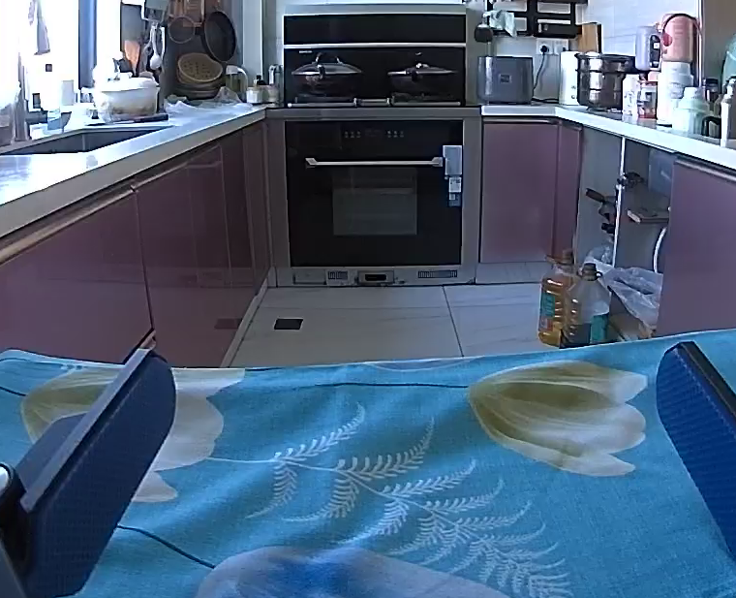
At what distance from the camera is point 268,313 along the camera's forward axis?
2.389 m

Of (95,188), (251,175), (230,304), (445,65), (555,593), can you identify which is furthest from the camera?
(445,65)

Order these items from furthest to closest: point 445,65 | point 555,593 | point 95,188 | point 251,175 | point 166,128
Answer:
point 445,65, point 251,175, point 166,128, point 95,188, point 555,593

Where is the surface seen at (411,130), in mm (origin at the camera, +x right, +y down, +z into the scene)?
(177, -695, 2399)

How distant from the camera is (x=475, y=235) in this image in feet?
8.381

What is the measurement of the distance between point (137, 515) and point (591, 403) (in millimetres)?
304

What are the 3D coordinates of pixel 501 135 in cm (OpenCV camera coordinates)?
(55.7, -67.7, 238.3)

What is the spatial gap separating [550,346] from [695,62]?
3.621ft

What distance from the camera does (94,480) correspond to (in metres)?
0.085

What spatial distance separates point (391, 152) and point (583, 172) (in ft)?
2.609

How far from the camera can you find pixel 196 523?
302mm

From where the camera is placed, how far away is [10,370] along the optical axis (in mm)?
413

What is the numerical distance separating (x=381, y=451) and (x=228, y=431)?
10.0 centimetres

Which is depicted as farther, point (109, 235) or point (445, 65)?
point (445, 65)

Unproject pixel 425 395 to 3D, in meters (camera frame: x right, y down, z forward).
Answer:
(0.039, 0.068, 0.409)

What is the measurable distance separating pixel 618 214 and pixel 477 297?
807 mm

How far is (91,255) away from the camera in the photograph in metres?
0.933

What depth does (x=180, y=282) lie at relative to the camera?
56.05 inches

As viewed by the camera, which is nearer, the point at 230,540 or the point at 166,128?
the point at 230,540

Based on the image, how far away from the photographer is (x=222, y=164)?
6.068ft

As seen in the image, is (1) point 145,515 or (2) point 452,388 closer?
(1) point 145,515

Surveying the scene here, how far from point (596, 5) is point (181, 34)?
203.5 cm

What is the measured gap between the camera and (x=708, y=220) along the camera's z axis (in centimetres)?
122.9
